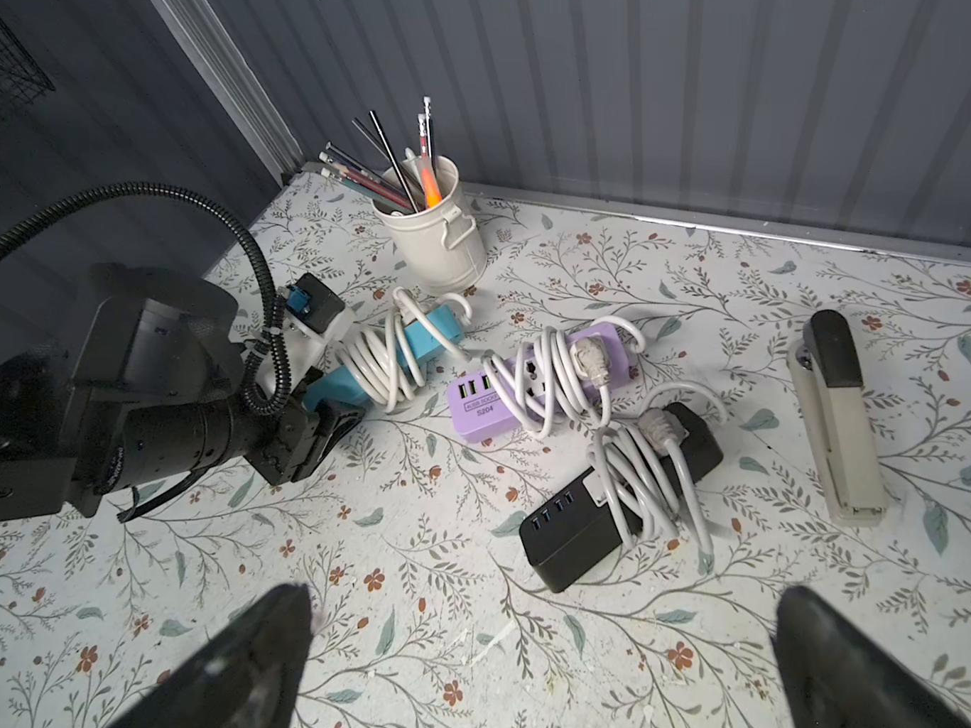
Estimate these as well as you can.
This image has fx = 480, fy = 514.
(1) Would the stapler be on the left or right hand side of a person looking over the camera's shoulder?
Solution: right
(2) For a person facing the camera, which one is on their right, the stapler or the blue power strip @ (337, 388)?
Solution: the blue power strip
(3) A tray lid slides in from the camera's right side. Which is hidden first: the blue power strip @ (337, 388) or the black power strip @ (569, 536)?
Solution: the black power strip
